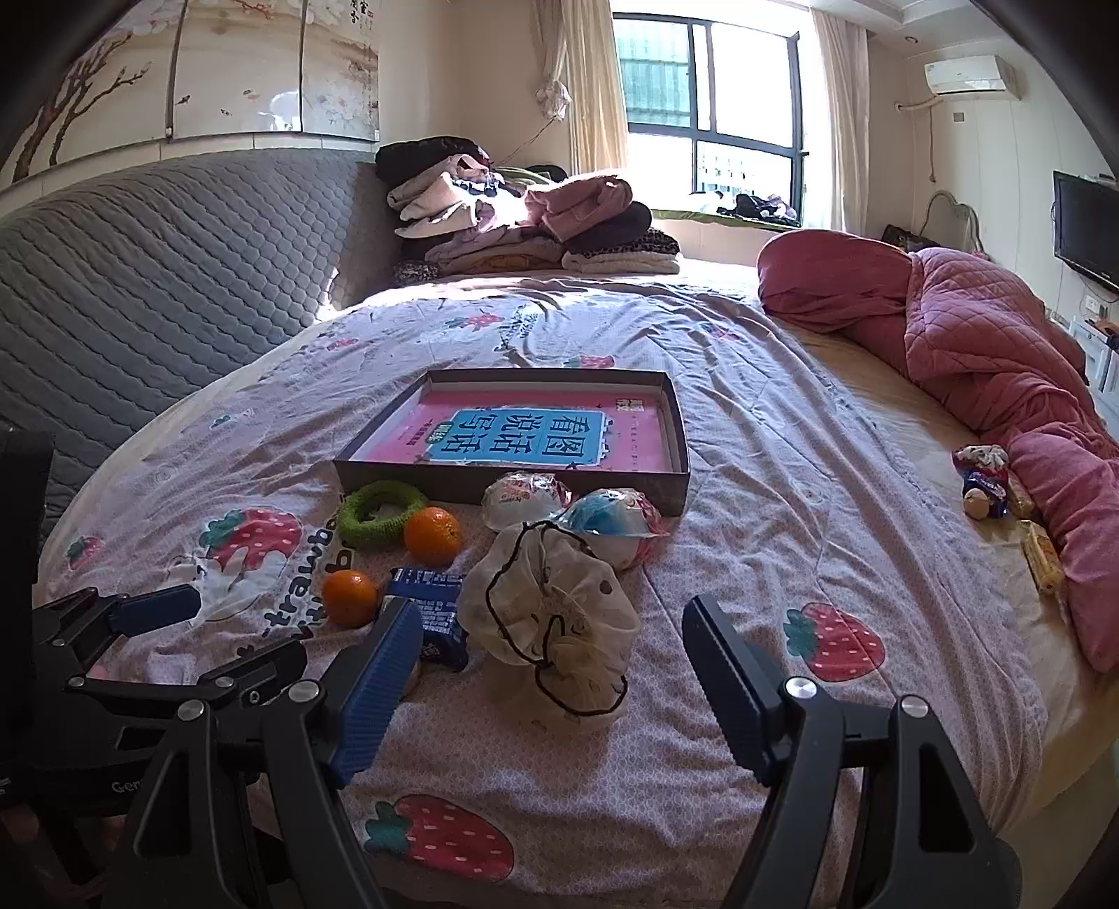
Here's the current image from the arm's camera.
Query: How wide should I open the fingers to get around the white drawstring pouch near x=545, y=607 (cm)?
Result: 7.2
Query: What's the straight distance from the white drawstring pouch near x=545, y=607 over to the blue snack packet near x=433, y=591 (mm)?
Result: 71
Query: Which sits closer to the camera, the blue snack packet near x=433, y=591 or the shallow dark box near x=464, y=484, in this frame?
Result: blue snack packet
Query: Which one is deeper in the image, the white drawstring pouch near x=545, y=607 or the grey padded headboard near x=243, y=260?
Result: grey padded headboard
